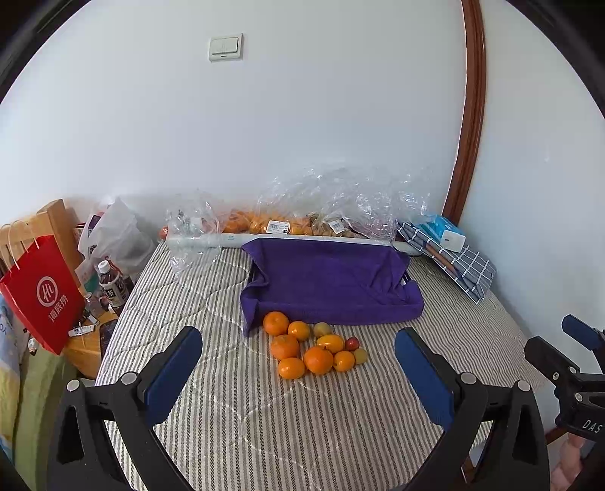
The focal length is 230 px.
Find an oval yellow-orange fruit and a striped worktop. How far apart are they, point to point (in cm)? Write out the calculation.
Oval yellow-orange fruit: at (331, 343), depth ≈ 32.6 cm
Striped worktop: at (302, 422), depth ≈ 24.5 cm
Gap across the image ≈ 9.6 cm
Depth gap = 32.6 - 24.5 = 8.1 cm
Total distance = √(gap across the image² + depth gap²) = √(9.6² + 8.1²) = 12.6 cm
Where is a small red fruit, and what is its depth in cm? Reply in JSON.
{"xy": [352, 343], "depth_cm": 33.6}
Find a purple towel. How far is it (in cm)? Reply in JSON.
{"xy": [333, 283], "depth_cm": 46.8}
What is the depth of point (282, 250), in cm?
52.5
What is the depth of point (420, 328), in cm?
38.5
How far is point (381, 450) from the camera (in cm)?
20.9
